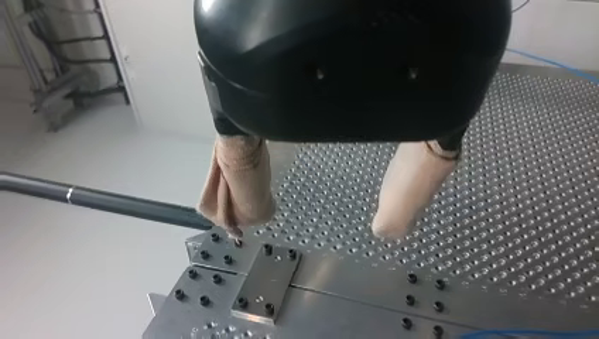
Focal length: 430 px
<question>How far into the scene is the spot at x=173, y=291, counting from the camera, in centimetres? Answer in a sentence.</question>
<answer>It's about 47.8cm away.</answer>
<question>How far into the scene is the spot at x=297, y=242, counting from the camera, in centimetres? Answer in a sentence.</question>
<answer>It's about 53.4cm away.</answer>
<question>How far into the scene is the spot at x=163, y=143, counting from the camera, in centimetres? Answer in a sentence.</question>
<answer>It's about 198.4cm away.</answer>
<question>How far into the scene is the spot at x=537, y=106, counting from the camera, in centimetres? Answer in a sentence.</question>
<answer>It's about 80.8cm away.</answer>
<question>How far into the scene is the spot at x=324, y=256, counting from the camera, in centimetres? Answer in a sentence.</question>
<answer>It's about 51.5cm away.</answer>
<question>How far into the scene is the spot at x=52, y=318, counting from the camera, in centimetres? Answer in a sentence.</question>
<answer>It's about 130.8cm away.</answer>
